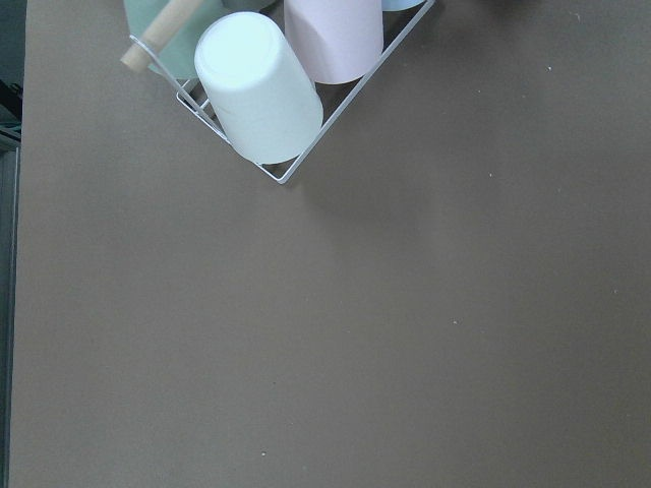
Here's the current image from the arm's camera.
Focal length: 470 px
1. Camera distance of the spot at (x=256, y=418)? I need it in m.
0.425 m
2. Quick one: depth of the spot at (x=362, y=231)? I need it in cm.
43.1 cm
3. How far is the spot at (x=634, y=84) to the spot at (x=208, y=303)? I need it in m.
0.431 m
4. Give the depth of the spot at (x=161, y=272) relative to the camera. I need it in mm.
447 mm
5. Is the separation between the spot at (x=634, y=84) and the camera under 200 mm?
No
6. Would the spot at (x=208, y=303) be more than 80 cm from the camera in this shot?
No
